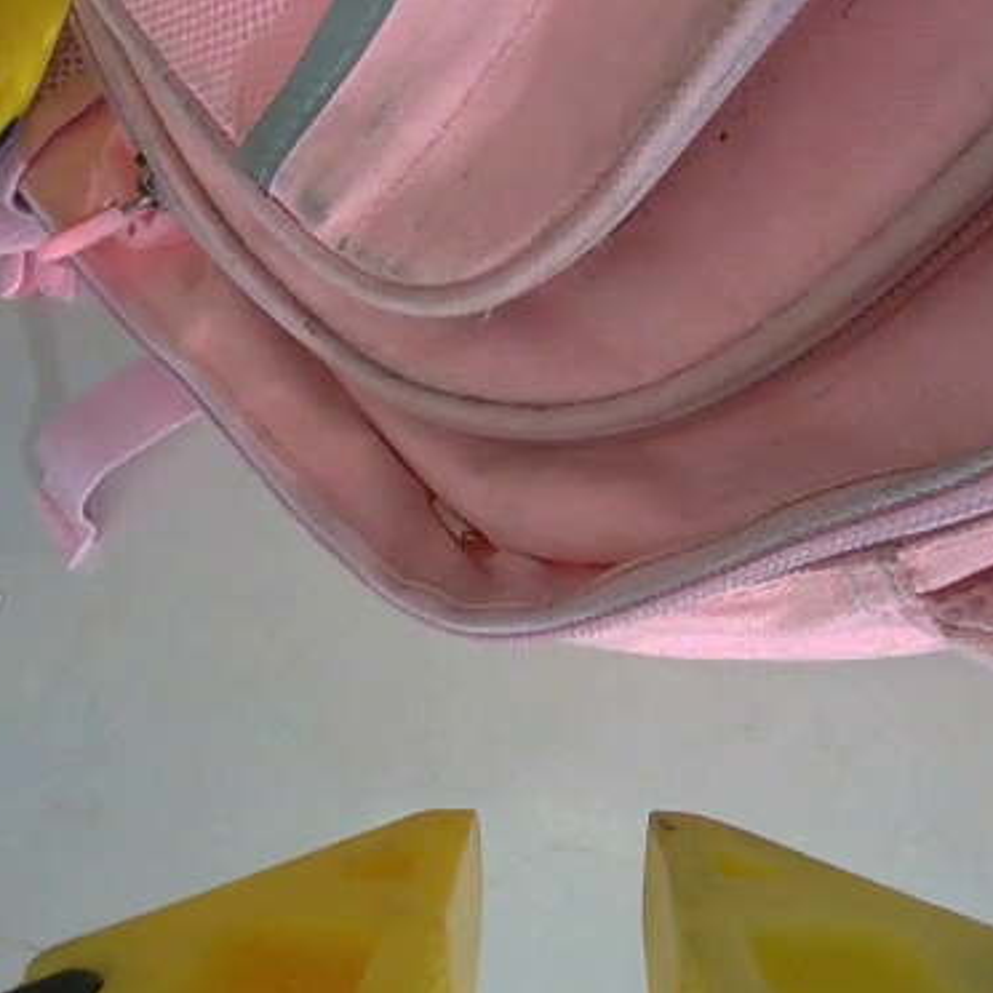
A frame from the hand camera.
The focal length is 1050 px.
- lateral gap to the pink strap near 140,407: left by 0.12 m
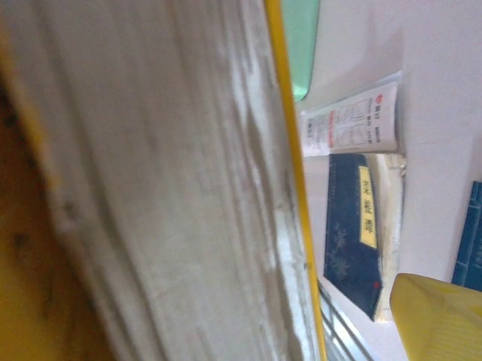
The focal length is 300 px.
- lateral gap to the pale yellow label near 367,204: right by 0.14 m
